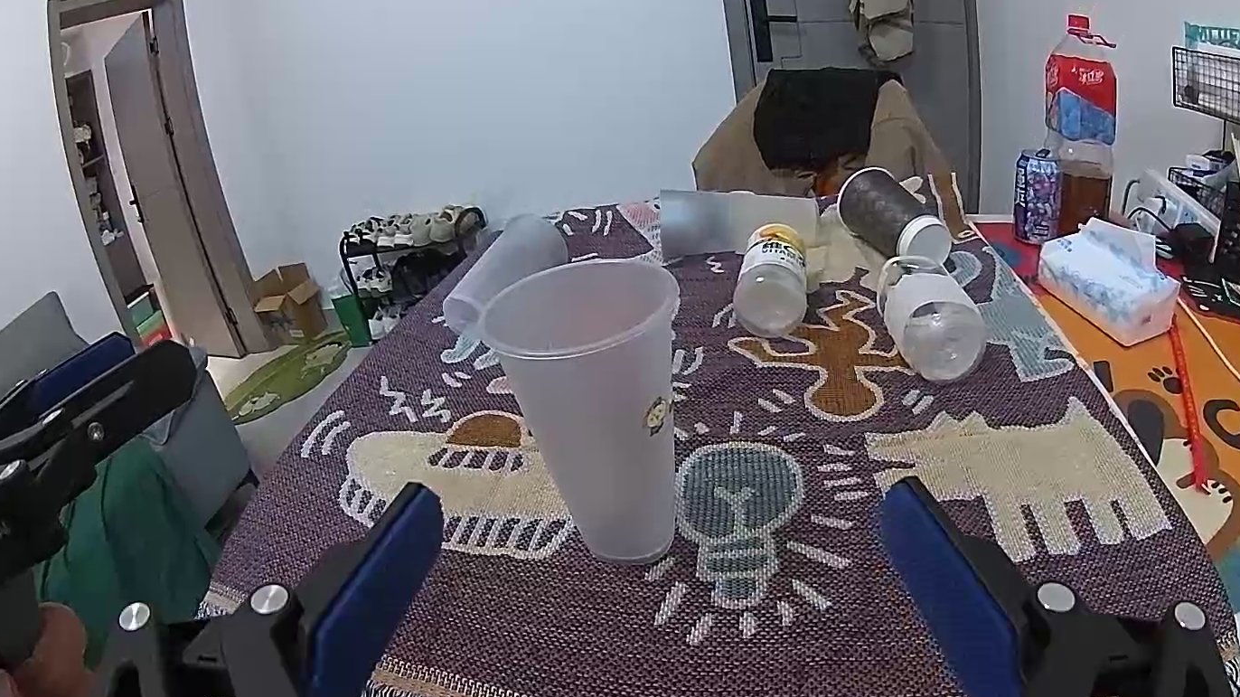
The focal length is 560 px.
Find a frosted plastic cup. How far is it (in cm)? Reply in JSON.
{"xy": [596, 390], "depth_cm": 22.2}
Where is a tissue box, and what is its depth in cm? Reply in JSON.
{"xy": [1109, 285], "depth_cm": 39.0}
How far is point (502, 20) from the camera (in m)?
1.781
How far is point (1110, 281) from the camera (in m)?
0.390
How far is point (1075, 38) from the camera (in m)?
0.504
